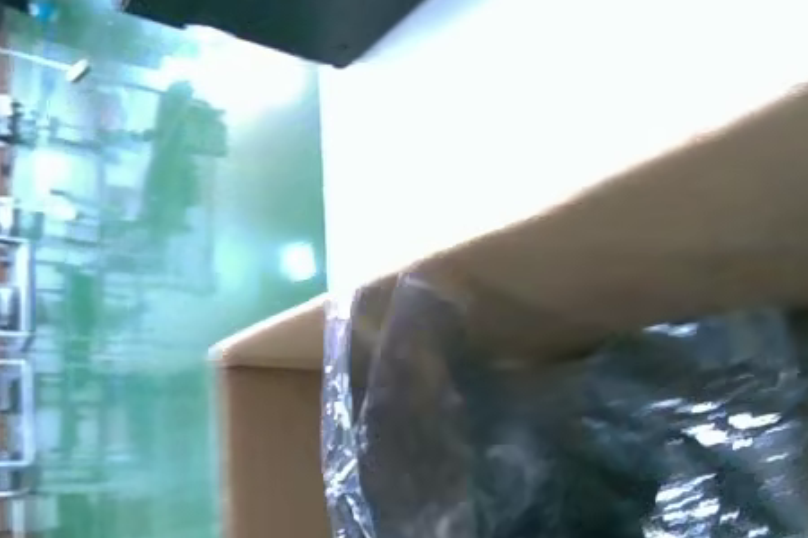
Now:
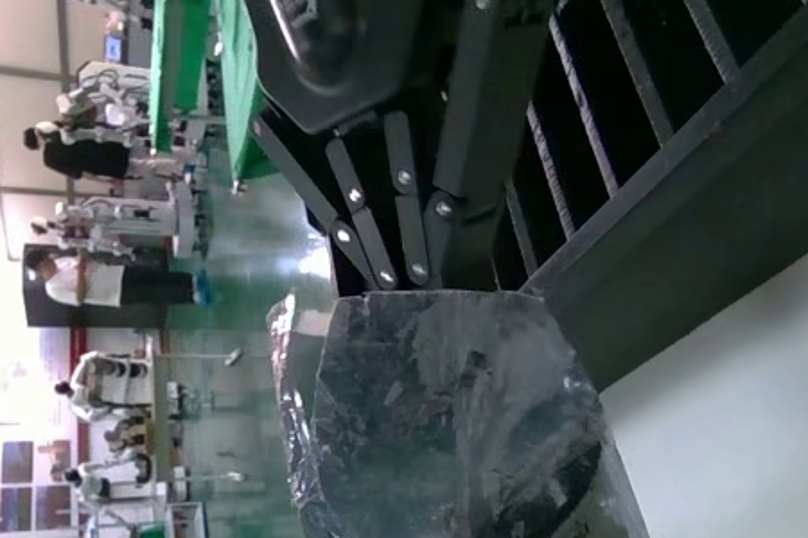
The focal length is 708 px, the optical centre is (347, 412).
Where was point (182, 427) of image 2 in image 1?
[13, 153]
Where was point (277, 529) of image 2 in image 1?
[109, 286]
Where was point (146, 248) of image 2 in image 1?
out of view
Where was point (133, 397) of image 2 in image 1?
out of view
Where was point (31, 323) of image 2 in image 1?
out of view
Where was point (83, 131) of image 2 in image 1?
out of view
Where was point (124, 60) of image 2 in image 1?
out of view
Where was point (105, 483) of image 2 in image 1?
out of view
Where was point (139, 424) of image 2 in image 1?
out of view
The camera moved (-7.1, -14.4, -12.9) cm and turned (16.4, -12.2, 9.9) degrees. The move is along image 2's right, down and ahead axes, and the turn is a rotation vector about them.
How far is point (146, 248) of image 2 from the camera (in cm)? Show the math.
Match in image 1: out of view, so can't triangulate
Estimated depth ≈ 745.6 cm
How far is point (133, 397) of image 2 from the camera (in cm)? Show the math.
Match in image 1: out of view, so can't triangulate
Estimated depth ≈ 484.4 cm
